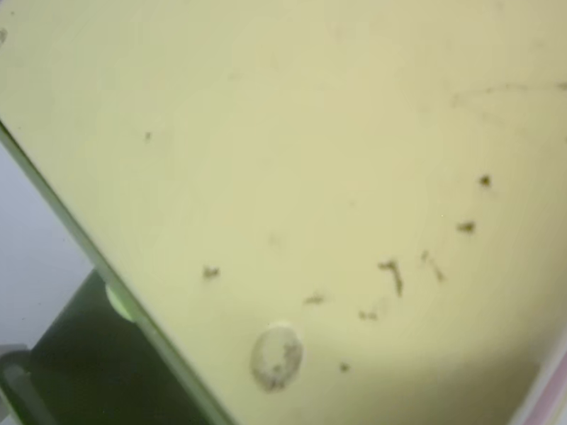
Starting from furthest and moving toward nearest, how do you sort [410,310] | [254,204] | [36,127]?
[36,127]
[254,204]
[410,310]

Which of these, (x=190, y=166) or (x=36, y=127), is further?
(x=36, y=127)

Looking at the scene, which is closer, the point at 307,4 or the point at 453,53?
the point at 453,53

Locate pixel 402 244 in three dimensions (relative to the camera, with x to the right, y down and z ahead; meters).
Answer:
(0.021, 0.005, 0.082)

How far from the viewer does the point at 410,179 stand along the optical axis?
0.084 m

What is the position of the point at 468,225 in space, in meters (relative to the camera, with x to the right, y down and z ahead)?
(0.032, 0.002, 0.077)

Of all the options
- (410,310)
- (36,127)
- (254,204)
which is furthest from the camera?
(36,127)

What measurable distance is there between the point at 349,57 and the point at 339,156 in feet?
0.069

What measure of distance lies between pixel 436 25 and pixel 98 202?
3.17 inches

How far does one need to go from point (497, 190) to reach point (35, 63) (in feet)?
0.408

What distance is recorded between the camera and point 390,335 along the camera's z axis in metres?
0.079

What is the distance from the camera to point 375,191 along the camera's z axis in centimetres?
8.7

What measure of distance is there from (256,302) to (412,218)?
0.031 meters

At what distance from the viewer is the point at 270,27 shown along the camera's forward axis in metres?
0.110

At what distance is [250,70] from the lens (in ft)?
0.359

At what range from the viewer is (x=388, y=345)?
79 mm

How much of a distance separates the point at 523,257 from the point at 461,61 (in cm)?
3.7

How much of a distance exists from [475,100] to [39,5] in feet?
0.418

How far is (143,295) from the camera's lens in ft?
0.343

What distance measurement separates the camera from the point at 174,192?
10.9cm

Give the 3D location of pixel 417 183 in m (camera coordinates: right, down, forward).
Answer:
(0.024, -0.005, 0.083)

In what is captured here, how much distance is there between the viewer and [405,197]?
8.4 cm
